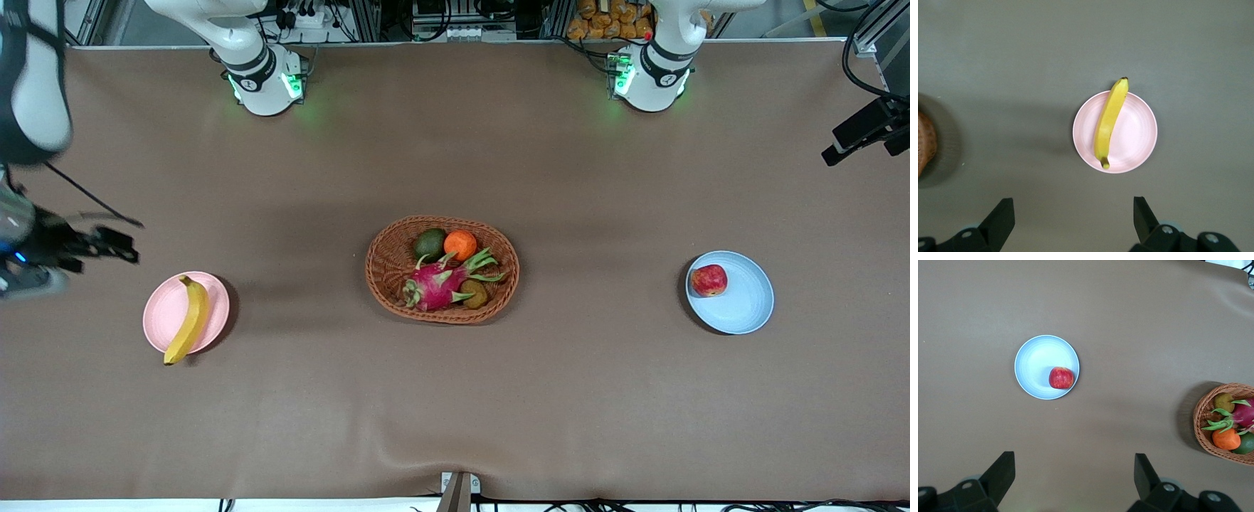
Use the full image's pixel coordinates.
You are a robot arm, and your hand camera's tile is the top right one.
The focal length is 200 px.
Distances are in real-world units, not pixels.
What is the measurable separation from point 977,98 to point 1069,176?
0.304 metres

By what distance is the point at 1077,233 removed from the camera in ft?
1.770

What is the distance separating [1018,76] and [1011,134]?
0.476 feet

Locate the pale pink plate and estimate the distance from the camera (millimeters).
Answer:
(1138, 132), 486 millimeters

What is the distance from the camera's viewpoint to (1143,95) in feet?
1.591

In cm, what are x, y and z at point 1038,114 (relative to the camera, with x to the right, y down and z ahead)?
(-12.0, -3.1, 50.0)

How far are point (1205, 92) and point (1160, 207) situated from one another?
306 millimetres

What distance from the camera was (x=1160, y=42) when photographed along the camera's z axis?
0.467 metres

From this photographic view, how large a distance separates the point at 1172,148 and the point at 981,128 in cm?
48.0

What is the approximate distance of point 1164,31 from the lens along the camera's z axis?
46.3 cm

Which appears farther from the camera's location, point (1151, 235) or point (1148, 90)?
point (1148, 90)

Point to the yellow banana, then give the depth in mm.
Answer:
(1109,122), 444 mm

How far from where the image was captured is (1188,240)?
103 mm

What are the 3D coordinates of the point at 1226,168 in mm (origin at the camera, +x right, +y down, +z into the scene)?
(345, 103, 500)

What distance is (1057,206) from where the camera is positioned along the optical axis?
0.531 meters

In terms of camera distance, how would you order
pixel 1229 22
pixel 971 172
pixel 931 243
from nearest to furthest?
pixel 931 243
pixel 1229 22
pixel 971 172

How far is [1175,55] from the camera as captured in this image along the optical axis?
1.540ft

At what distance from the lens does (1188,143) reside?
0.496 m

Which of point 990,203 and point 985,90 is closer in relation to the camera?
point 985,90
